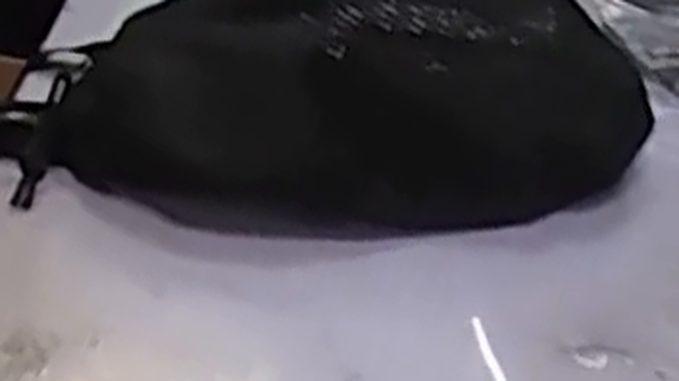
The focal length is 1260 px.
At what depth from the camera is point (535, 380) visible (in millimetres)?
437

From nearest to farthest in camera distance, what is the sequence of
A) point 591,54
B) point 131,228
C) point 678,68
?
point 131,228 → point 591,54 → point 678,68

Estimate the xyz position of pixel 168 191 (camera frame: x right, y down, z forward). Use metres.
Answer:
(-0.071, 0.000, 0.527)

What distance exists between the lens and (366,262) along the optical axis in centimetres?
50.7

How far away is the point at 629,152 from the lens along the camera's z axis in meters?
0.589

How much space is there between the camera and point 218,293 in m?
0.472

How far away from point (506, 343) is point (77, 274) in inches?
6.35

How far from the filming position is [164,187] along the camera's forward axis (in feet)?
1.729

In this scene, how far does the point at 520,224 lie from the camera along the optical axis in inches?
21.30

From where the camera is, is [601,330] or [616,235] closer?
[601,330]

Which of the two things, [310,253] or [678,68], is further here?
[678,68]

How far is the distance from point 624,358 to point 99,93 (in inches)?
9.18

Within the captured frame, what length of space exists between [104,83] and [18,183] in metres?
0.054

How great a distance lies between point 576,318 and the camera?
0.467 meters

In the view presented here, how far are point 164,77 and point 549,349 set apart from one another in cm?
19.5

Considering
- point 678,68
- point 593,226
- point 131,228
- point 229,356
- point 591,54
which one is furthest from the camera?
point 678,68

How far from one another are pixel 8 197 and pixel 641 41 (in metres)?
0.371

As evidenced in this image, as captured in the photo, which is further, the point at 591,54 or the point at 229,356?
the point at 591,54

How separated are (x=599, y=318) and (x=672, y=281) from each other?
2.18 inches

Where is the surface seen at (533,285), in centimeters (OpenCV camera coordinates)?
(7.6, 3.7, 49.2)

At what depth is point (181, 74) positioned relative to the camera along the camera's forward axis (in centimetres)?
52.2

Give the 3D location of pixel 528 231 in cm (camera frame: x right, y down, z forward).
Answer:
(8.0, 1.8, 53.7)

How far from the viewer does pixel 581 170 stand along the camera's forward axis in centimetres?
57.0
